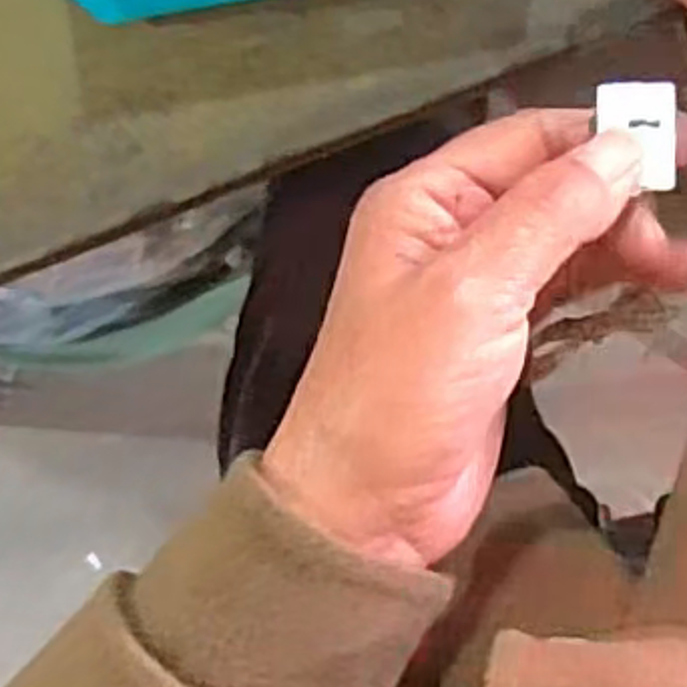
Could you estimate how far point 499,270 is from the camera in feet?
0.832

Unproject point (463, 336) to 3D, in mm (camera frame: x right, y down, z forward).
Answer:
(27, -2, 251)

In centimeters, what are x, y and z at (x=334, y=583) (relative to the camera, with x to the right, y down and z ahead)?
(-0.1, 5.5, 26.0)

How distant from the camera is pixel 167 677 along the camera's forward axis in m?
0.266

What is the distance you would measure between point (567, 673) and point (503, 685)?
0.048 feet

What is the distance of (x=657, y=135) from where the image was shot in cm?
26.9

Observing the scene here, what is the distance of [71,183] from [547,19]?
0.480ft

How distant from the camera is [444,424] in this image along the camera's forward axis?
257 millimetres

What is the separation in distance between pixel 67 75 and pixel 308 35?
0.073 meters

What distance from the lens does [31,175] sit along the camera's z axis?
0.337 metres

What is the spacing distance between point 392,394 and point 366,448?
0.014 meters

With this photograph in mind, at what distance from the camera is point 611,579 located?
13.66 inches

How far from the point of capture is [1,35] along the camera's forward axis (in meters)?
0.338

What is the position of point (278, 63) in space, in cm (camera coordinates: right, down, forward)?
(-1.8, -8.2, 32.4)

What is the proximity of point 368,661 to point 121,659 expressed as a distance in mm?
58

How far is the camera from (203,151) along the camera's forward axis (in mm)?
329

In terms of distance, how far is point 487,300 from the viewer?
251 millimetres
